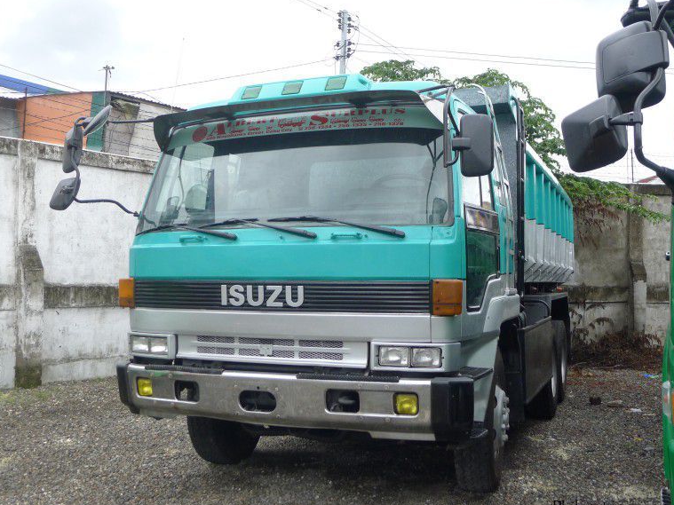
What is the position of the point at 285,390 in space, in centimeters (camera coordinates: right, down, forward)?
(-27, 71, 359)

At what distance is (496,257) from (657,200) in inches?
326

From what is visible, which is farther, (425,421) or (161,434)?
(161,434)

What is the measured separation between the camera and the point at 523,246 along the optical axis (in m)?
5.80

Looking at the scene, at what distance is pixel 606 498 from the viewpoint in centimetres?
428

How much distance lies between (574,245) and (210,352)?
882 centimetres

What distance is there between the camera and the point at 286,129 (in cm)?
407

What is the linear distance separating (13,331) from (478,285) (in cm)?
591

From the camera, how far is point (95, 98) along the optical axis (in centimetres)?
2155

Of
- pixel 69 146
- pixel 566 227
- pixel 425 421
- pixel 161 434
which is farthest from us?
pixel 566 227

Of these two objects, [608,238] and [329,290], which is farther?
[608,238]

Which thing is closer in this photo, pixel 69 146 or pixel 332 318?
pixel 332 318

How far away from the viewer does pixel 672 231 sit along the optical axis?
8.80 ft

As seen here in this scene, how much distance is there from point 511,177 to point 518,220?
1.26 ft

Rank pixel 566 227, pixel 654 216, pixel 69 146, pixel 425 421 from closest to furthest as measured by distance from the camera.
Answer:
1. pixel 425 421
2. pixel 69 146
3. pixel 566 227
4. pixel 654 216

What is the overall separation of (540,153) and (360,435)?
9.34 metres

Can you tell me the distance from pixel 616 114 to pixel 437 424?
5.48 ft

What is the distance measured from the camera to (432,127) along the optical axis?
3806mm

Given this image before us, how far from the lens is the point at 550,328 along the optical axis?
21.7ft

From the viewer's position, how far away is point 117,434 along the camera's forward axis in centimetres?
602

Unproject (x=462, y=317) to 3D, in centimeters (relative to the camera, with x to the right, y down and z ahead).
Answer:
(64, 33, 355)

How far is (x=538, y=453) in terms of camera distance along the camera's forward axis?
5.41 metres

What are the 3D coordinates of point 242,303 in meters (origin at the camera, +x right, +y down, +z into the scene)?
(-0.51, 0.28, 3.78)
